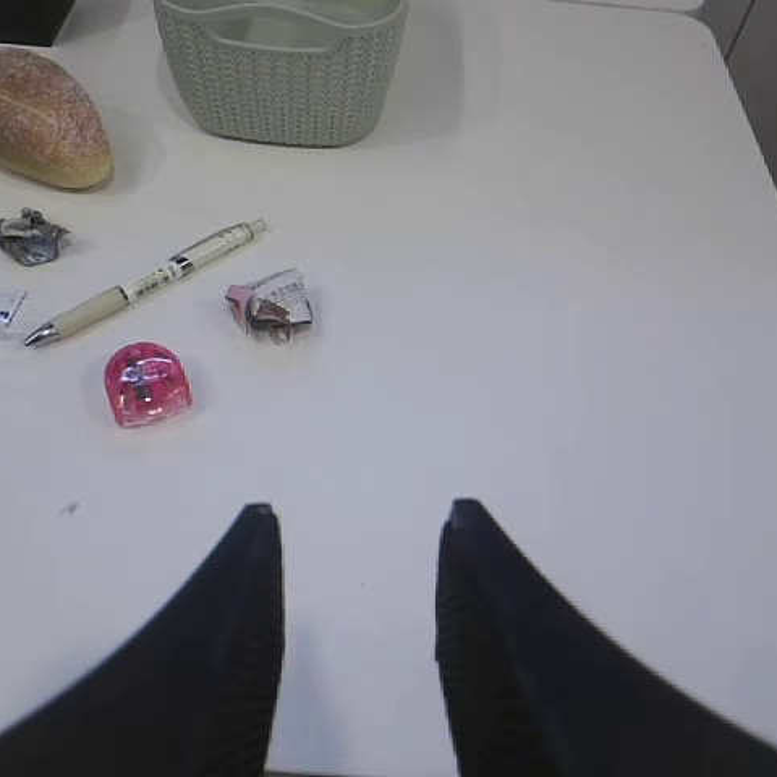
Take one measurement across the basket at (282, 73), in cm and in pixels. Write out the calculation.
Real size ~ 13.5 cm
Edges: (172, 74), (392, 74)
Size in pixels = 392 - 172 = 220 px
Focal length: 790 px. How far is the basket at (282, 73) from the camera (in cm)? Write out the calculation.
Distance from the camera = focal length * real size / size in pixels = 790 * 13.5 / 220 = 48.5 cm
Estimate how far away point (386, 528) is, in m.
0.358
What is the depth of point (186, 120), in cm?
53.2
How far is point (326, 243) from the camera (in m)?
0.469
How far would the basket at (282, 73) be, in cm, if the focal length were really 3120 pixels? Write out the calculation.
Distance from the camera = focal length * real size / size in pixels = 3120 * 13.5 / 220 = 191.5 cm
